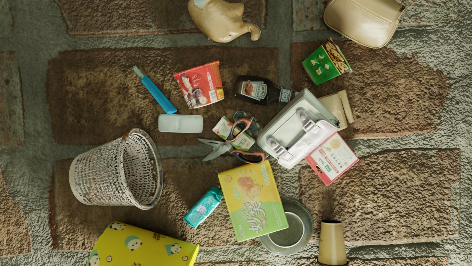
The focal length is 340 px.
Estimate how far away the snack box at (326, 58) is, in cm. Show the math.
Edge pixels: (329, 37), (351, 72)
Real span ≈ 12.0 cm
Span in the image = √((351 - 329)² + (72 - 37)²) = 41 px
Depth = focal length · real span / span in the image = 340 · 12.0 / 41 = 99.5 cm
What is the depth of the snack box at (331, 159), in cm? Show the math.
Edge pixels: (315, 172), (348, 145)
Real span ≈ 13.0 cm
Span in the image = √((348 - 315)² + (172 - 145)²) = 43 px
Depth = focal length · real span / span in the image = 340 · 13.0 / 43 = 102.8 cm
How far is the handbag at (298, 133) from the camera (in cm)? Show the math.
Edge pixels: (323, 105), (272, 156)
Real span ≈ 20.6 cm
Span in the image = √((323 - 272)² + (156 - 105)²) = 72 px
Depth = focal length · real span / span in the image = 340 · 20.6 / 72 = 97.3 cm
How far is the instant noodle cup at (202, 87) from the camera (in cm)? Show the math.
Edge pixels: (173, 75), (219, 61)
Real span ≈ 13.9 cm
Span in the image = √((219 - 173)² + (75 - 61)²) = 48 px
Depth = focal length · real span / span in the image = 340 · 13.9 / 48 = 98.5 cm
